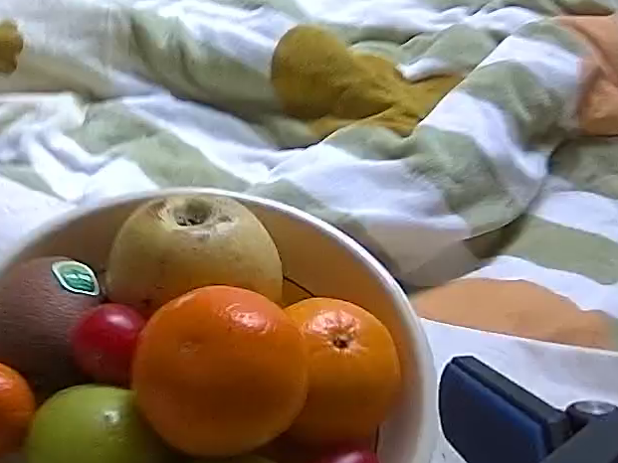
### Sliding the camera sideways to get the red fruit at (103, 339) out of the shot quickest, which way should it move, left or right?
right

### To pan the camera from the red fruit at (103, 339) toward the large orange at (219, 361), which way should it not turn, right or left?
left

